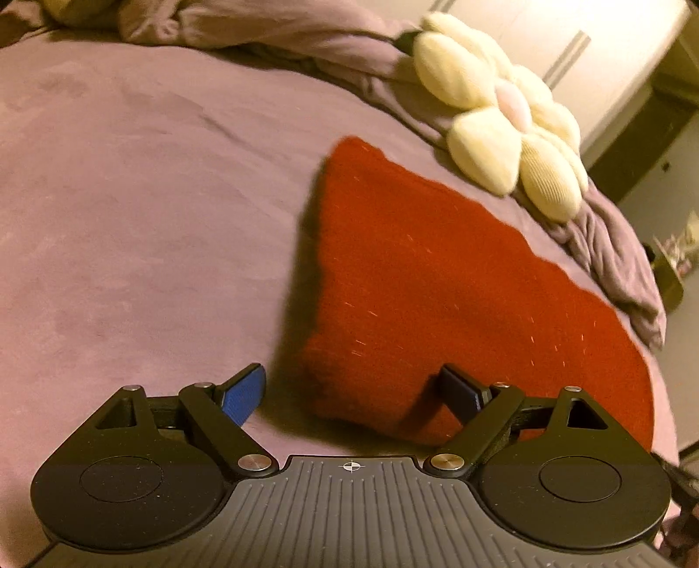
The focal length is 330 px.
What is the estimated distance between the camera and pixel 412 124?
512 mm

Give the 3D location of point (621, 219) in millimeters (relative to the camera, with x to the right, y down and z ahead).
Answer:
(634, -161, 561)

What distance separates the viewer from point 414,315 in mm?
157

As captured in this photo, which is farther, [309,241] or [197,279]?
[309,241]

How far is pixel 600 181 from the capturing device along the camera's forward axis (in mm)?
2565

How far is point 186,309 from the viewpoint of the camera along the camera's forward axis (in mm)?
157

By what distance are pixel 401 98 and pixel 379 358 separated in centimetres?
52.3

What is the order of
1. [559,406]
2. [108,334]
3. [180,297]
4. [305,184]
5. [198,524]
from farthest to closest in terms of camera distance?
[305,184] > [180,297] > [108,334] > [559,406] > [198,524]

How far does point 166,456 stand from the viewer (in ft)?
0.184

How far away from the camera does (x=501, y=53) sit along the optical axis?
58.7cm

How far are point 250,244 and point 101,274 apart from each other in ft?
0.321

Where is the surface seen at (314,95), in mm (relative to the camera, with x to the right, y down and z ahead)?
(-56, -295, 439)

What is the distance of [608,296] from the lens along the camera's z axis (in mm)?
533

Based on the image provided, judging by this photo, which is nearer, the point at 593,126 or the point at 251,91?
the point at 251,91

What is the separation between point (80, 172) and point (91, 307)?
0.121 m

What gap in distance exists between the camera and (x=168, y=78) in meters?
0.296

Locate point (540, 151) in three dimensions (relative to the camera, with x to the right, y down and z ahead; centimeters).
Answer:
(36.7, -26.4, 52.0)

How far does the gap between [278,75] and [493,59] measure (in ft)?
1.555

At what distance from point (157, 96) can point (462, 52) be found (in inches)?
19.92

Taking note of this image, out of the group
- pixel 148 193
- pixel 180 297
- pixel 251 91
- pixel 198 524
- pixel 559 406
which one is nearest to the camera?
pixel 198 524

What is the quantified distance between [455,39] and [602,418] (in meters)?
0.685

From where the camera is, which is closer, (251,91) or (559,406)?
(559,406)

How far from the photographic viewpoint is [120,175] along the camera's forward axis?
184 millimetres
